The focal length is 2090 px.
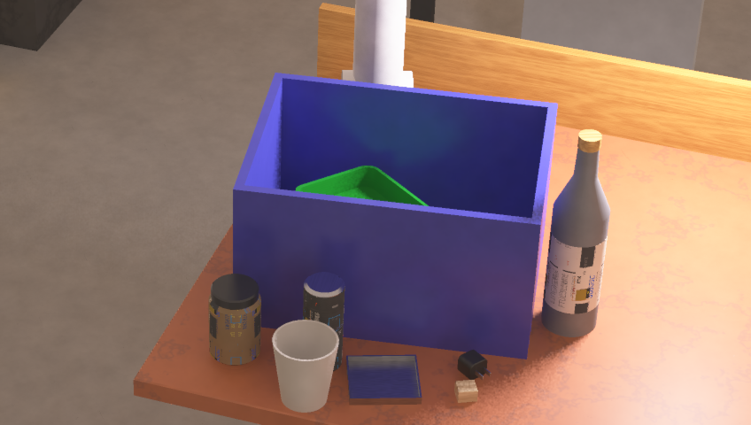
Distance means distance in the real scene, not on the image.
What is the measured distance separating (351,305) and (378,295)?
0.138 ft

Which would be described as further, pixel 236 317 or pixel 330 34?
pixel 330 34

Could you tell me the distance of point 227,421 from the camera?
12.580ft

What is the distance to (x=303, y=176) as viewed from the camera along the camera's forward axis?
302.2 cm

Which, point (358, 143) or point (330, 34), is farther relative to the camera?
point (330, 34)

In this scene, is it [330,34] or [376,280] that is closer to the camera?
[376,280]

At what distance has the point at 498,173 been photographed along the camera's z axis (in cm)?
297.1

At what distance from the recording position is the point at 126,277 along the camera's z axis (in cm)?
418.3

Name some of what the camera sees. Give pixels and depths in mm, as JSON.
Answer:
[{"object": "jar", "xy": [235, 320], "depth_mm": 2700}, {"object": "tray", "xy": [383, 380], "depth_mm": 2733}]

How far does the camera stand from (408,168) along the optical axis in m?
2.99

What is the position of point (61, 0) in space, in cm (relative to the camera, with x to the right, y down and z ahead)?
(-74.9, -50.6, 497.2)

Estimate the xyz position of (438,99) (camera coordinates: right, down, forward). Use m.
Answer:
(0.089, -0.158, 2.915)

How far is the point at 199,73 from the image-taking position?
15.899ft

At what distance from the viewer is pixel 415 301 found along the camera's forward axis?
2.76 meters

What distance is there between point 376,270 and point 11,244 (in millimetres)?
1693

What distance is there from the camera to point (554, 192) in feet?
10.23

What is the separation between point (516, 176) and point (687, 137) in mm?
379

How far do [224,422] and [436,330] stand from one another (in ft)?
3.71
